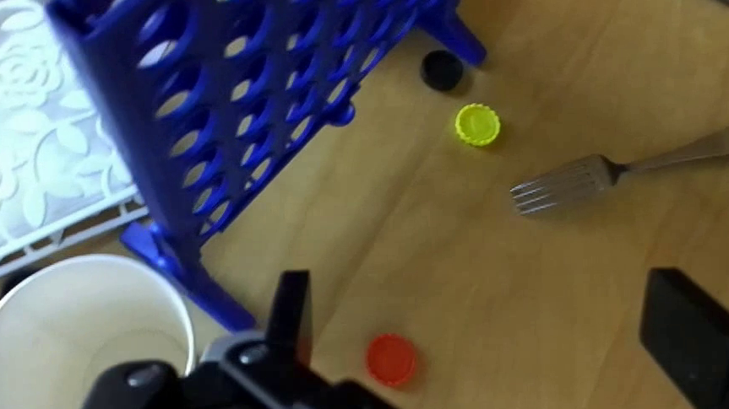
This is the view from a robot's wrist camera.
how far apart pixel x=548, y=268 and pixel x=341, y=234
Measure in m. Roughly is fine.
Just about 0.14 metres.

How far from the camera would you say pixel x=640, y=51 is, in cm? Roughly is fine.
Maybe 50 centimetres.

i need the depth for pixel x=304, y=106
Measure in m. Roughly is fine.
Close to 0.34 metres.

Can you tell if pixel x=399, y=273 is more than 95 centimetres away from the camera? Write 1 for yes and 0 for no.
0

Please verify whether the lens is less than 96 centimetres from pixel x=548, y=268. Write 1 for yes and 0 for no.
1

